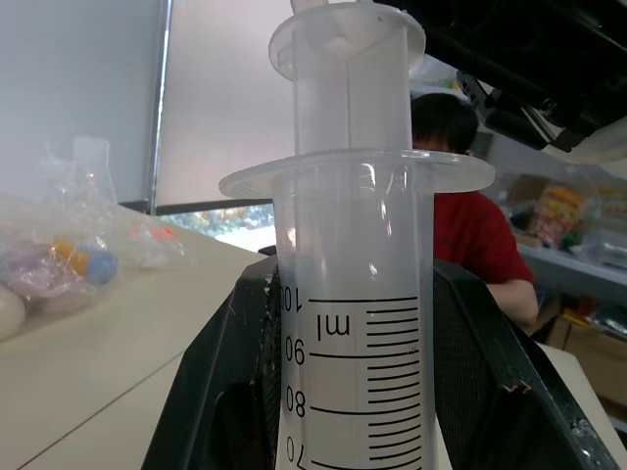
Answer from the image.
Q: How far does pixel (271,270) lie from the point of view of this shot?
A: Approximately 8 centimetres.
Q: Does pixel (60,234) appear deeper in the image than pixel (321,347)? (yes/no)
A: Yes.
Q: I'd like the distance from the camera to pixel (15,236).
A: Approximately 32 centimetres.
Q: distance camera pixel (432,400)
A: Approximately 8 centimetres.
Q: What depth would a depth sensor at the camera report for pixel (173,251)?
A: Approximately 47 centimetres.
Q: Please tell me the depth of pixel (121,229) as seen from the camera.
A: Approximately 43 centimetres.
